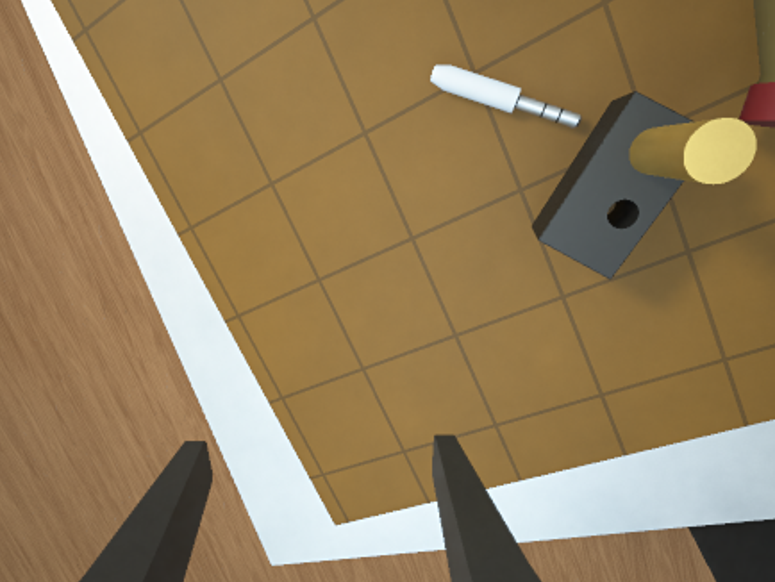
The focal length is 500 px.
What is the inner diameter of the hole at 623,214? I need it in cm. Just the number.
1.2
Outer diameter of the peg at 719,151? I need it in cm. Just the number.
1.7
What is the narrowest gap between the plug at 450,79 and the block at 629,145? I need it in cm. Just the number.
0.8
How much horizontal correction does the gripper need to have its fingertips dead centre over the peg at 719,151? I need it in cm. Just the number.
12.6
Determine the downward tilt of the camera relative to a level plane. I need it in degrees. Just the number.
71
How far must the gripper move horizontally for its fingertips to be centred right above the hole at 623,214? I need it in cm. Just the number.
10.6
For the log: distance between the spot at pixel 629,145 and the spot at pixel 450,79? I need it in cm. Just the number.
8.4
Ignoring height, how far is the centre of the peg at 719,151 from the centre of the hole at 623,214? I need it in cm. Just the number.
2.5
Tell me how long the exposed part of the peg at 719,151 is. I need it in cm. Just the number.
6.1
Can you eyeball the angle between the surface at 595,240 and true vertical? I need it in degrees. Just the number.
90
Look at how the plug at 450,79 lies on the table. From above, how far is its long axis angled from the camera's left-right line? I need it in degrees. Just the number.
19
